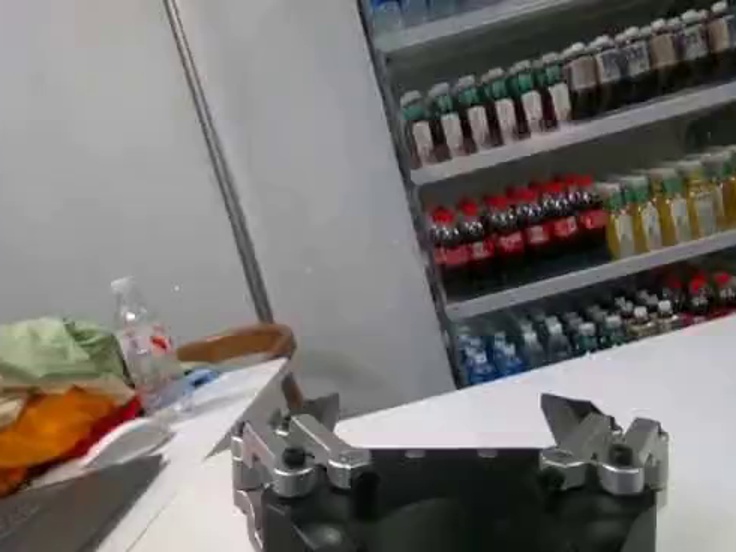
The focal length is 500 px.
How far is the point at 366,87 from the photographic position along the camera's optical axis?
1.76 meters

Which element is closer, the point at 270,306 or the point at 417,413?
the point at 417,413

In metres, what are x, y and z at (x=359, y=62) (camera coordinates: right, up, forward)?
(-0.028, 0.750, 1.753)

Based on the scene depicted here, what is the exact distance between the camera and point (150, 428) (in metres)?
0.69

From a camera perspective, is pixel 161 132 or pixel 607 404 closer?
pixel 607 404

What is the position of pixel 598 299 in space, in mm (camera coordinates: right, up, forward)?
(699, -70, 1439)

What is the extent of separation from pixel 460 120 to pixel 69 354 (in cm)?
97.6

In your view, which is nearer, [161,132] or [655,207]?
[655,207]

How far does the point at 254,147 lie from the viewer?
1.84 m

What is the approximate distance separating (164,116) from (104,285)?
68.2cm

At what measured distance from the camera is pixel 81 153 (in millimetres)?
1918

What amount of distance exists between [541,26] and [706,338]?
3.731ft

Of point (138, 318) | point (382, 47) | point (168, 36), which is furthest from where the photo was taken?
point (168, 36)

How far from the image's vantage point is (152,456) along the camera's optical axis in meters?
0.62

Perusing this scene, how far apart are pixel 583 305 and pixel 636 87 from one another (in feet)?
2.01

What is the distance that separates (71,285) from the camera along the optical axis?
6.543 feet

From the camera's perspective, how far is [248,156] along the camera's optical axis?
1850 millimetres

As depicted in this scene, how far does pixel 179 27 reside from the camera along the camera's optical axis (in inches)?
69.80

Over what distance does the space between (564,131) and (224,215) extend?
123.8 cm

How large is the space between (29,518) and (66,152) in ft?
5.64

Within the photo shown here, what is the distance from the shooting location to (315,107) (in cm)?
179.4

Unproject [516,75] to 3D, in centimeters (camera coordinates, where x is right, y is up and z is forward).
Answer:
(37.8, 50.9, 123.2)

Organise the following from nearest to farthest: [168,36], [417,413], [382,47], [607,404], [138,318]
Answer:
1. [607,404]
2. [417,413]
3. [138,318]
4. [382,47]
5. [168,36]
